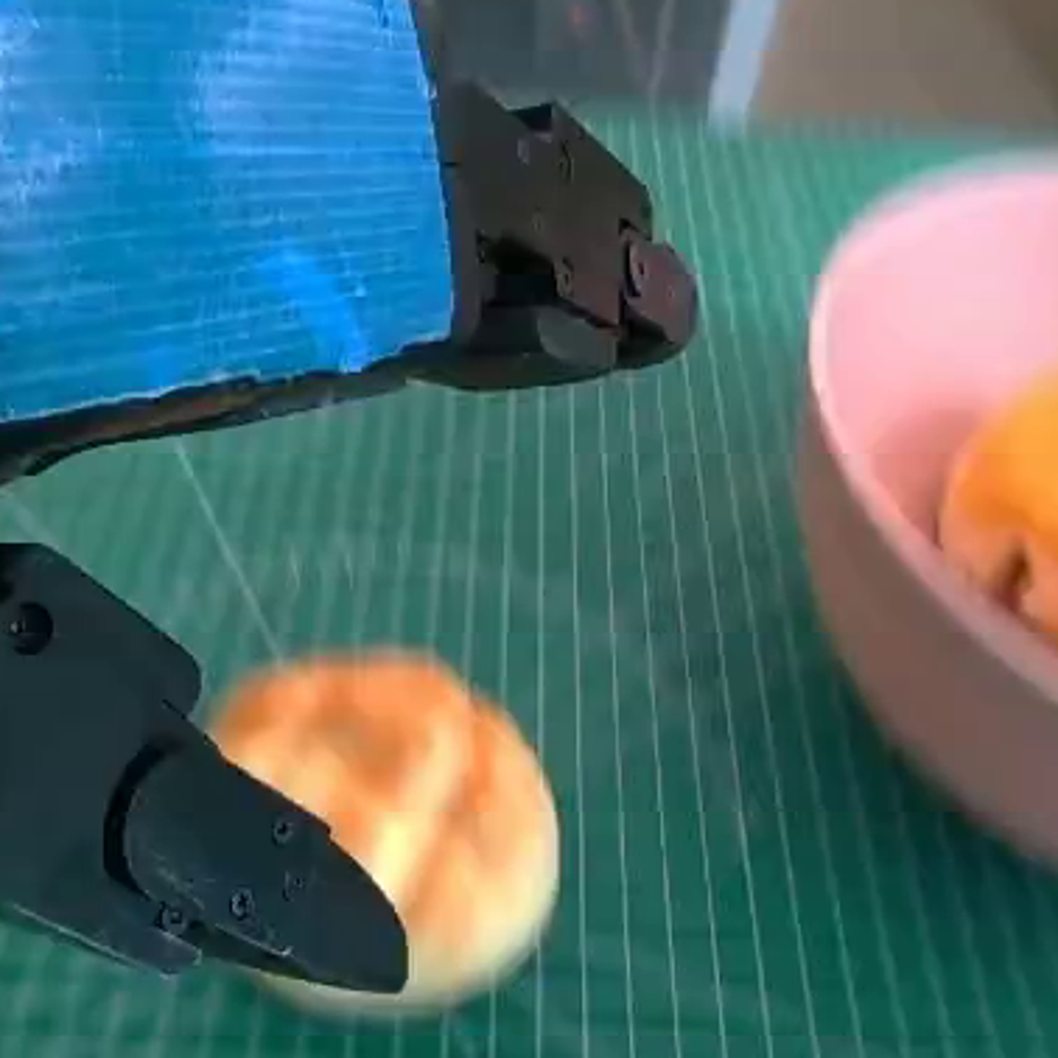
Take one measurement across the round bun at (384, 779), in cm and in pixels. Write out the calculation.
True size ≈ 7.0 cm
Edge pixels: (361, 653), (428, 1008)
Size in pixels = sqrt((428 - 361)^2 + (1008 - 653)^2) = 361 px
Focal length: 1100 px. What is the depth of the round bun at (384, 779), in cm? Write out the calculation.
Depth = focal length * true size / size in pixels = 1100 * 7.0 / 361 = 21.3 cm
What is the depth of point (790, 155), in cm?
46.7
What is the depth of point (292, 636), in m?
0.29
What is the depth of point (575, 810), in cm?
25.9
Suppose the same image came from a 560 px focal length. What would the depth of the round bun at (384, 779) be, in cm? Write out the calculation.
Depth = focal length * true size / size in pixels = 560 * 7.0 / 361 = 10.9 cm
